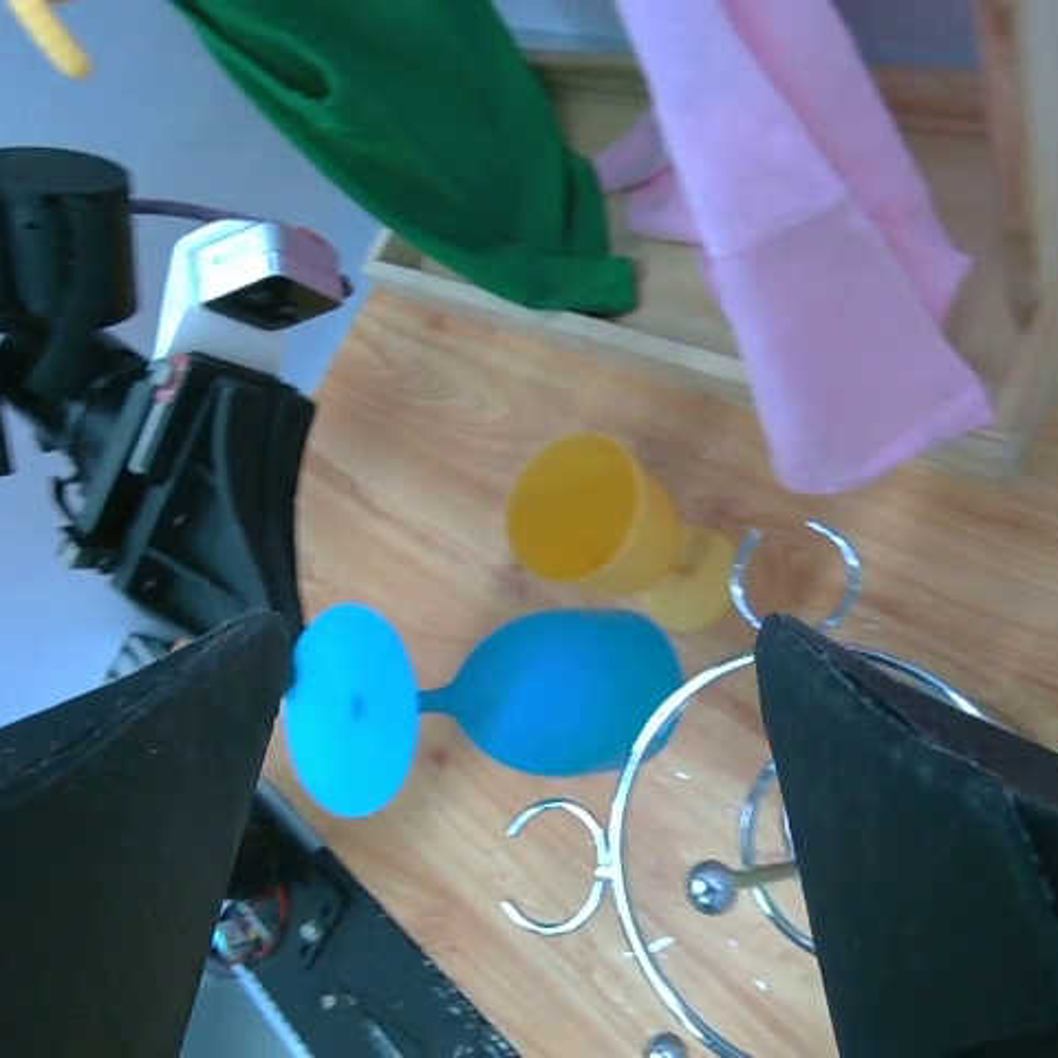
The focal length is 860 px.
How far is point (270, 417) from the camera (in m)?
0.345
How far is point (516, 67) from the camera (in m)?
0.652
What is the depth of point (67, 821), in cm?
8.3
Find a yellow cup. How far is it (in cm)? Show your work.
Location: (594, 523)
Opposite edges: (601, 596), (649, 476)
Apparent size = √((649 − 601)² + (596 − 476)²) = 129 px
True size ≈ 7.0 cm
Depth = focal length × true size ÷ apparent size = 860 × 7.0 ÷ 129 = 46.7 cm
